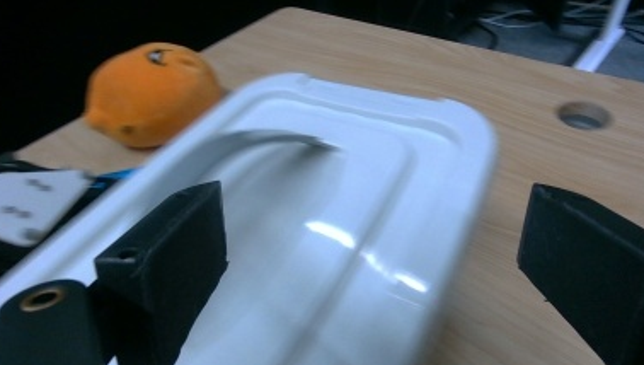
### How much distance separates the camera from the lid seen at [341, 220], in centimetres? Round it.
Its depth is about 16 centimeters.

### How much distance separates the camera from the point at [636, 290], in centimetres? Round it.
Its depth is about 6 centimeters.

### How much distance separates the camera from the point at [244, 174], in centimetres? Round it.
Its depth is about 19 centimeters.

